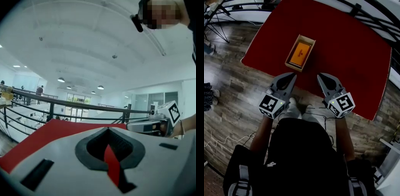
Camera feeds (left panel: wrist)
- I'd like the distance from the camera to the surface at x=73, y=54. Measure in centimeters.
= 310.2
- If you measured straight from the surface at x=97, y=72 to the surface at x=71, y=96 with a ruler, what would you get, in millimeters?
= 4089
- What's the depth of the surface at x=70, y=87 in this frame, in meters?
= 6.387
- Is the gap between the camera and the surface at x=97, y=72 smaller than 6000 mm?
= Yes
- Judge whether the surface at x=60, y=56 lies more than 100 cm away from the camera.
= Yes
